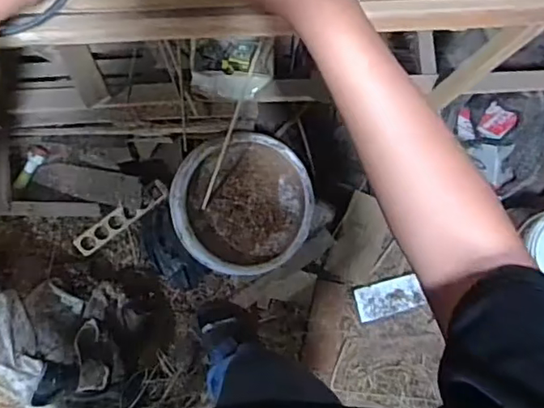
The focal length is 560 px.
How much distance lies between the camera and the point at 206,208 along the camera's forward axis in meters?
1.19

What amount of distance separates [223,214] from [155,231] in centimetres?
36.1

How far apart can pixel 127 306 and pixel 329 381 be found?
1.874ft

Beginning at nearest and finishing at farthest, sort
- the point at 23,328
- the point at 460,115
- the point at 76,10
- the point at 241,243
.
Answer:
the point at 76,10
the point at 241,243
the point at 23,328
the point at 460,115

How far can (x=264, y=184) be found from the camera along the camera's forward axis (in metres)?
1.23

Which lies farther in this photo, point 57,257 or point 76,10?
point 57,257

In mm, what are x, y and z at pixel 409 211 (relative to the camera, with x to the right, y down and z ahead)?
(108, 6, 443)

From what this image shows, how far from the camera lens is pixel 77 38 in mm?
683

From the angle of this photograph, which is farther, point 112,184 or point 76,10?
point 112,184

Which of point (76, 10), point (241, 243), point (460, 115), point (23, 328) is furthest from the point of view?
point (460, 115)

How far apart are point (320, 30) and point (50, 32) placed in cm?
37.8

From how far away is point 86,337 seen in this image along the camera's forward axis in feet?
4.46

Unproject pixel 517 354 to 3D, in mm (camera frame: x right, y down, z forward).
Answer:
(143, 88, 329)

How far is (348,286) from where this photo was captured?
1.55 m

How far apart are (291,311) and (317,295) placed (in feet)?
0.28

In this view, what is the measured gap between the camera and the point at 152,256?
4.904 feet

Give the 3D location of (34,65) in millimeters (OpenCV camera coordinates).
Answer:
(-453, -263, 1077)

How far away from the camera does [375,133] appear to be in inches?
17.56

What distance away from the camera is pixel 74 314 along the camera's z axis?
141.2 centimetres

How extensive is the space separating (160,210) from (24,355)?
0.47 metres

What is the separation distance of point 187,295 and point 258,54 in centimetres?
68.0

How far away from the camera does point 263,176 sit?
122.5cm
